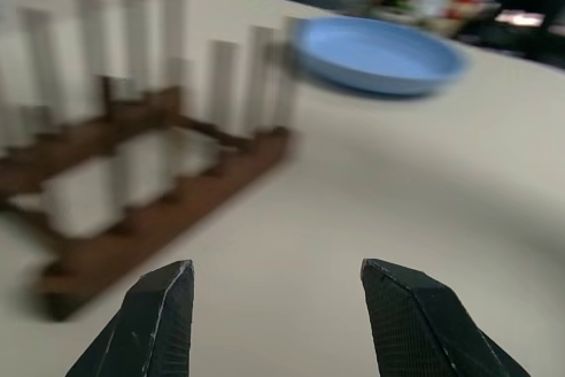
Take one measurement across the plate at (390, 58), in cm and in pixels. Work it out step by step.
True size ≈ 17.7 cm
Opposite edges: (295, 41), (461, 72)
Size in pixels = sqrt((461 - 295)^2 + (72 - 41)^2) = 169 px
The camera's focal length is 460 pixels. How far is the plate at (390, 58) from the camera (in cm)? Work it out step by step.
Distance from the camera = focal length * true size / size in pixels = 460 * 17.7 / 169 = 48.2 cm
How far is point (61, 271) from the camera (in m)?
0.20
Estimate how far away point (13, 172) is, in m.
0.26
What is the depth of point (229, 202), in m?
0.28
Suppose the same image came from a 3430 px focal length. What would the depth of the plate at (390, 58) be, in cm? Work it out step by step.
Distance from the camera = focal length * true size / size in pixels = 3430 * 17.7 / 169 = 359.2 cm
